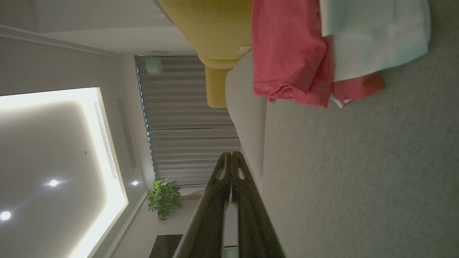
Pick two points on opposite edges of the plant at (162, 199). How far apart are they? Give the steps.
True size ≈ 58.2 cm
Edges: (148, 200), (178, 198)
Size in pixels = √((178 − 148)² + (200 − 198)²) = 30 px
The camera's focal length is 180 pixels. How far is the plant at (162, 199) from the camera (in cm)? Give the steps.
Depth = focal length × true size / size in pixels = 180 × 58.2 / 30 = 349.2 cm
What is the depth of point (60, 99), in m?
2.05
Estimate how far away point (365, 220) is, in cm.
13.9
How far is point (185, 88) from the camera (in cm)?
370.4
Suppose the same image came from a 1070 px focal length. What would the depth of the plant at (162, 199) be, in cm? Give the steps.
Depth = focal length × true size / size in pixels = 1070 × 58.2 / 30 = 2075.8 cm
